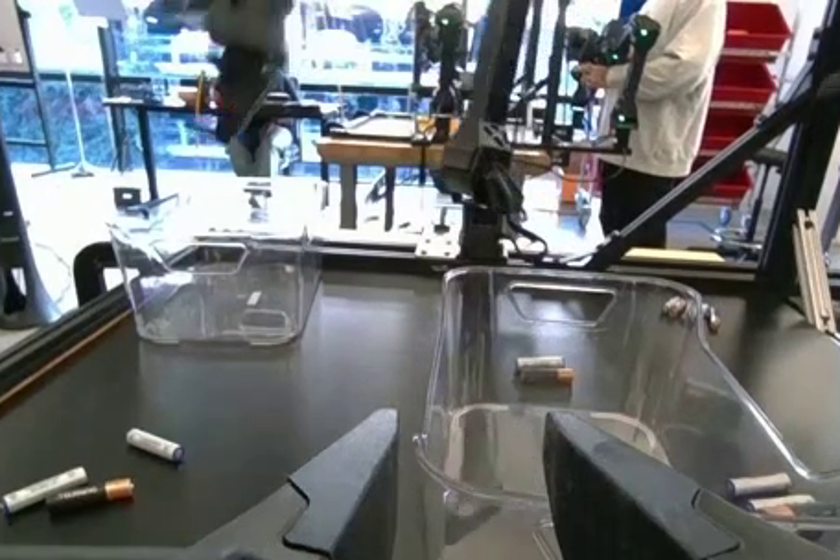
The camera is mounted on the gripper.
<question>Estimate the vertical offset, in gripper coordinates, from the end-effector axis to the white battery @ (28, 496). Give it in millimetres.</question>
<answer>down by 140 millimetres</answer>
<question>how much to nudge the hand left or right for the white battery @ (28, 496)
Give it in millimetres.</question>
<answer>left by 229 millimetres</answer>
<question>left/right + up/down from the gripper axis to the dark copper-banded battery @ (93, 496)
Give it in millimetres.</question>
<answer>left by 194 millimetres, then down by 142 millimetres</answer>
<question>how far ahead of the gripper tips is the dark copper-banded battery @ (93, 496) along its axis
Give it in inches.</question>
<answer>about 7.3 inches</answer>
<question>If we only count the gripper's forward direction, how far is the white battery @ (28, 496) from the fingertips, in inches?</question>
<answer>about 7.1 inches</answer>
